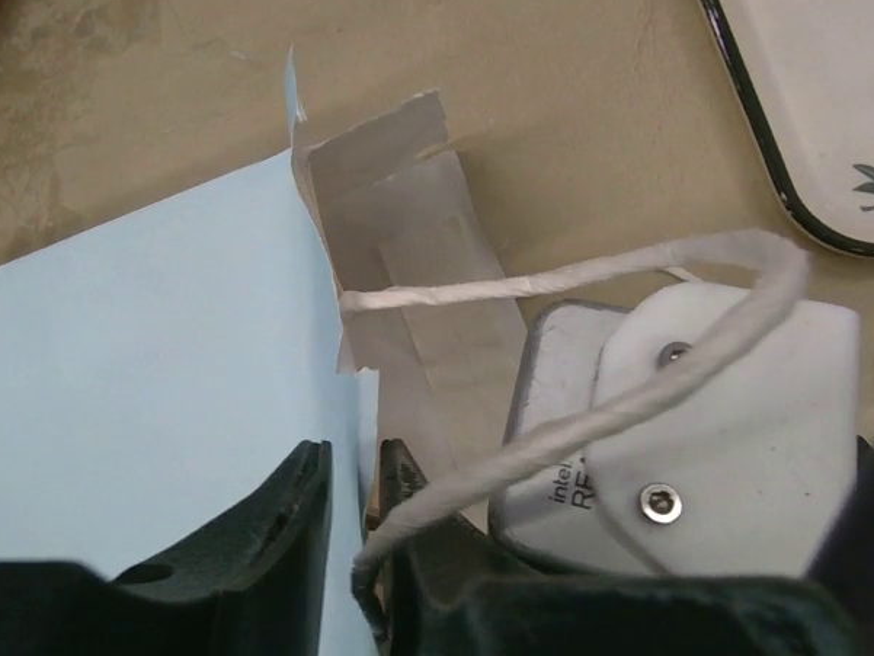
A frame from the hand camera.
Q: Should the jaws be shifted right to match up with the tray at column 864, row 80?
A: yes
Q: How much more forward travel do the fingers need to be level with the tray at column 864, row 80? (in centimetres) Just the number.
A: 19.0
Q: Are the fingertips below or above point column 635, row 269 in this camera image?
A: below
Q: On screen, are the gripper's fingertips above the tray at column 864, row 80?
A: no
